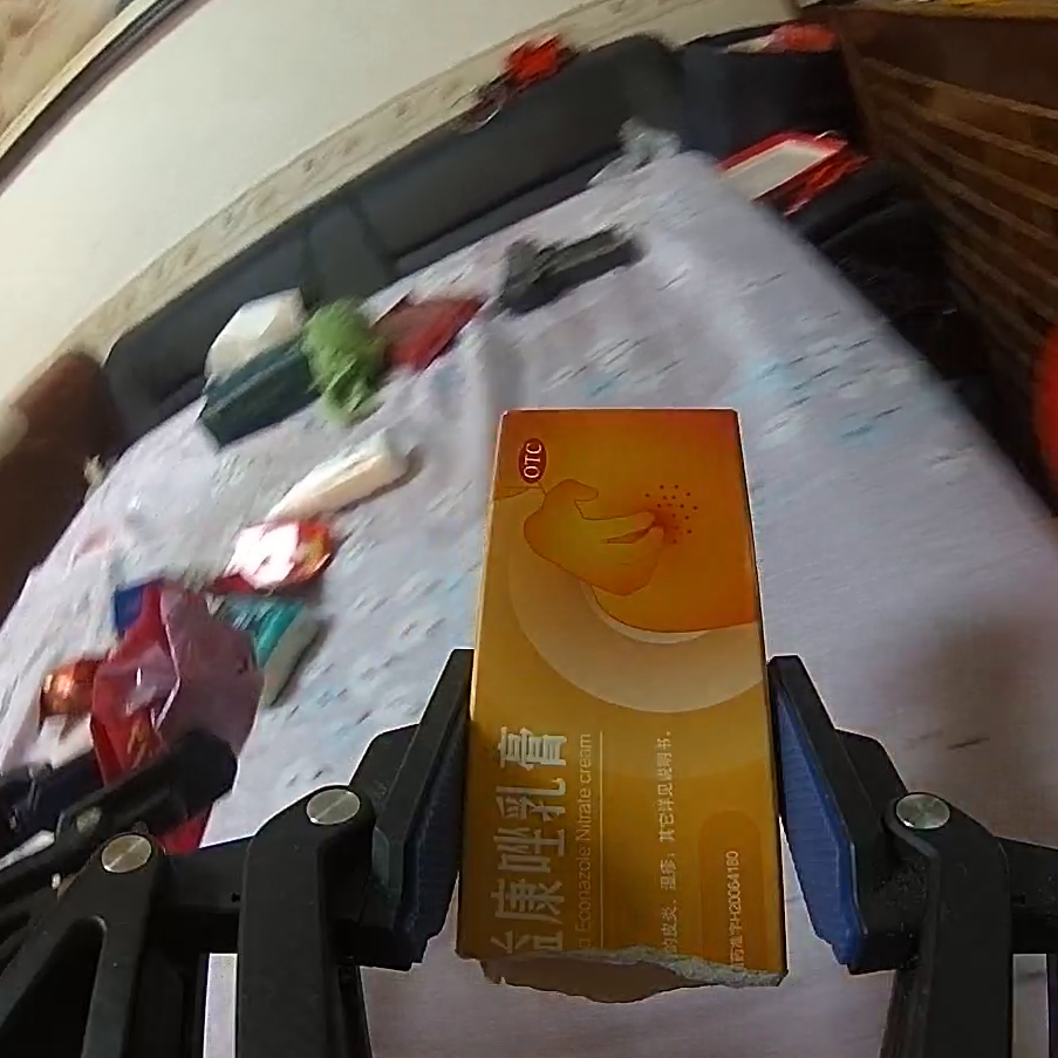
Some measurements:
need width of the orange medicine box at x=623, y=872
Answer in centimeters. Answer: 4.4 centimeters
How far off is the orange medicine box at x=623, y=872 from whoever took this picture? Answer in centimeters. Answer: 8.8 centimeters
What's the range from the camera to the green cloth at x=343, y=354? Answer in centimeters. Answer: 55.2 centimeters
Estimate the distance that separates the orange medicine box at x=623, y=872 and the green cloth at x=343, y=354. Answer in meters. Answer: 0.540 meters
